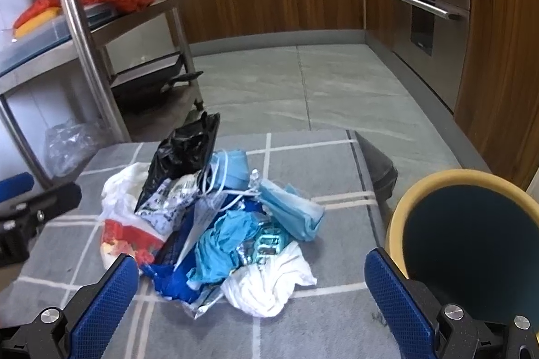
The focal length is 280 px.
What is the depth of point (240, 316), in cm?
25.5
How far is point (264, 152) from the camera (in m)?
0.448
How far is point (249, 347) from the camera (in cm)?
22.9
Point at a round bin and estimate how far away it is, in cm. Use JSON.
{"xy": [467, 234], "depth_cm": 33.1}
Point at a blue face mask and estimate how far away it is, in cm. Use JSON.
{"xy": [296, 213], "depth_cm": 28.1}
